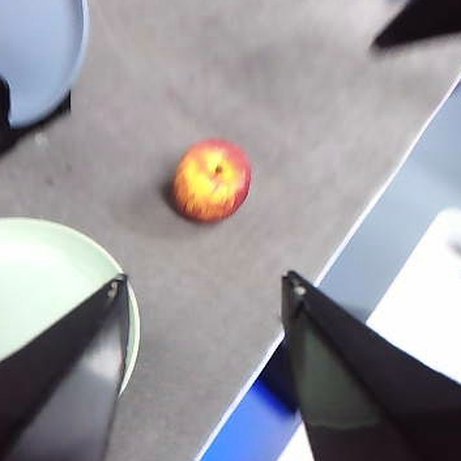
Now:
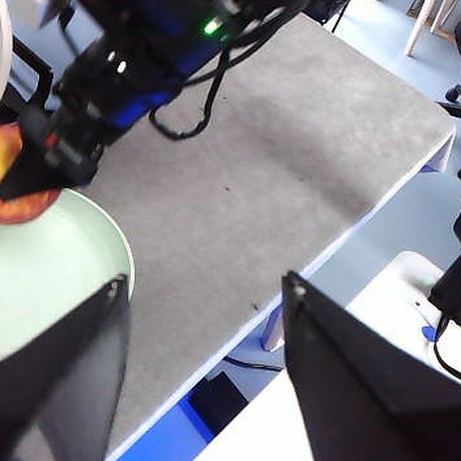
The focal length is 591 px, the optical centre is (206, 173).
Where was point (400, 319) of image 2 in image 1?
[448, 296]
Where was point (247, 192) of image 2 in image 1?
[255, 175]
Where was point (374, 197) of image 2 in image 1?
[399, 151]
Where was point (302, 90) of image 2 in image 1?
[303, 31]
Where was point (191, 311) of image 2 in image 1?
[210, 340]
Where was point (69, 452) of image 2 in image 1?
on the gripper
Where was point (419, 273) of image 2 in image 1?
out of view
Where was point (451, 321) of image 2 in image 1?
out of view
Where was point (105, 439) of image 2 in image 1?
on the gripper
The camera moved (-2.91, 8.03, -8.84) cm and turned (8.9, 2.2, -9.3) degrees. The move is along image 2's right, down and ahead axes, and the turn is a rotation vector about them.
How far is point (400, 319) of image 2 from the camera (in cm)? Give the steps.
In image 1: (448, 296)
Lens distortion: small
With the camera's turn undone = (448, 296) rotated by (-8.9, -2.2, 9.3) degrees = (402, 431)
Disparity in y = 431 - 319 = 112 px
Pixels from centre = 431 - 173 = 258 px
Depth = (focal length * move down - pixels from centre * move ahead) / disparity = (591 * 8.03 - 258 * (-8.84)) / 112 = (4745.73 - (-2280.72)) / 112 = 7026.45 / 112 = 62.7 cm
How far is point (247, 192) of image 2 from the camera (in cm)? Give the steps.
In image 1: (255, 175)
Lens distortion: small
With the camera's turn undone = (255, 175) rotated by (-8.9, -2.2, 9.3) degrees = (224, 273)
Disparity in y = 273 - 192 = 81 px
Pixels from centre = 273 - 173 = 100 px
Depth = (focal length * move down - pixels from centre * move ahead) / disparity = (591 * 8.03 - 100 * (-8.84)) / 81 = (4745.73 - (-884)) / 81 = 5629.73 / 81 = 69.5 cm
